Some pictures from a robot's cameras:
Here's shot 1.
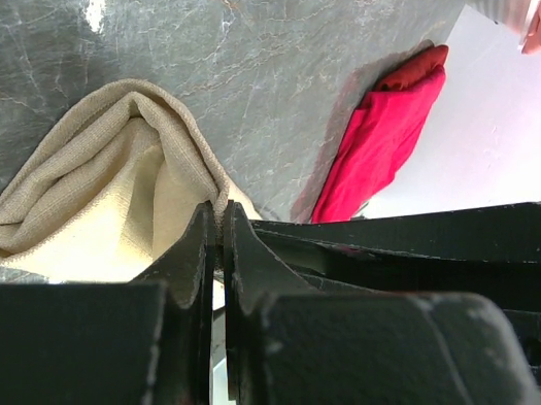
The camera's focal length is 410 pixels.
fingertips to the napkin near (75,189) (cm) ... 6
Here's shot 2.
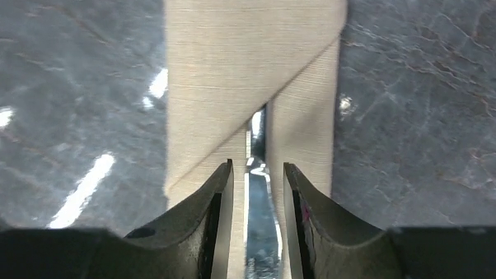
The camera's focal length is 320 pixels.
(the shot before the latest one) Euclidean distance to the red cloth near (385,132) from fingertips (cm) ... 39
